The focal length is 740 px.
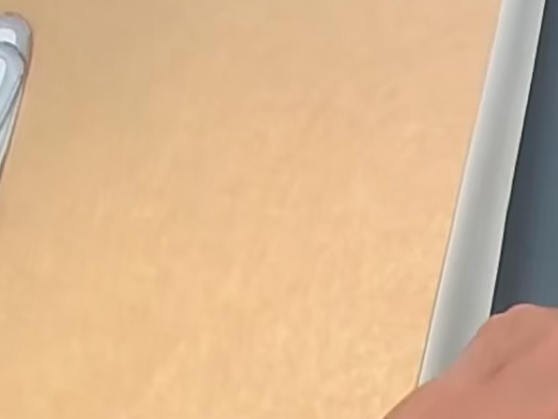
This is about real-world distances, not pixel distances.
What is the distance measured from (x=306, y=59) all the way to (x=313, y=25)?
0.025 metres

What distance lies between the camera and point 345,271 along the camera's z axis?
360mm

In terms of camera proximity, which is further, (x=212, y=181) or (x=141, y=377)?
(x=212, y=181)

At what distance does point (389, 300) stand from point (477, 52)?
0.169m

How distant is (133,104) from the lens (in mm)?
432

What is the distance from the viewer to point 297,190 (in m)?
0.386

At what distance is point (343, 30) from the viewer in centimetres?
43.3

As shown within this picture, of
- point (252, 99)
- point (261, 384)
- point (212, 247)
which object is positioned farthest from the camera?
point (252, 99)

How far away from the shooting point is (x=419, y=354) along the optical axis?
328mm

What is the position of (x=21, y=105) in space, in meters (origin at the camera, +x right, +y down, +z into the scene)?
(-0.151, -0.061, 0.440)

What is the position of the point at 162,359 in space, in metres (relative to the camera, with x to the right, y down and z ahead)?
(-0.054, 0.069, 0.350)

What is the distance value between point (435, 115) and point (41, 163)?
0.220m

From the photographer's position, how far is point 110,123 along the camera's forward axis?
0.429m

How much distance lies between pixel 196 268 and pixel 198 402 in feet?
0.222

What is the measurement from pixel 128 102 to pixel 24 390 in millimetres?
170

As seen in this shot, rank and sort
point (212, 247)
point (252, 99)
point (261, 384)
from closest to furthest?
1. point (261, 384)
2. point (212, 247)
3. point (252, 99)

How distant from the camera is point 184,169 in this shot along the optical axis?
0.400 metres

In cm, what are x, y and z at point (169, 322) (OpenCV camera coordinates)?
(-5.2, 5.4, 35.9)

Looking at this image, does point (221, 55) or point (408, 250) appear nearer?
point (408, 250)

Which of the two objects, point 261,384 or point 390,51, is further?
point 390,51

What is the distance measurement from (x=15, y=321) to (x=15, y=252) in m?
0.039

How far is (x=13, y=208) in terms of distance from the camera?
40.3cm

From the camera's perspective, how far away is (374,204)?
1.236 ft
